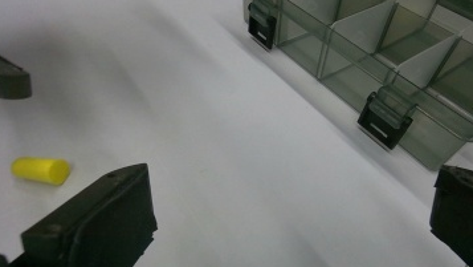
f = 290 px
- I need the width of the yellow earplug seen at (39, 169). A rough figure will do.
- About 1 centimetre.
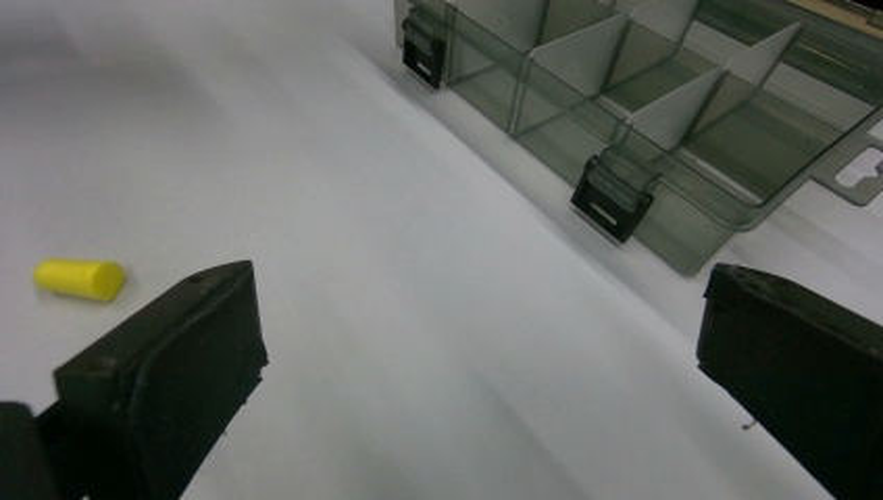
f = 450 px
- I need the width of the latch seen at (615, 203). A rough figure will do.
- About 3 centimetres.
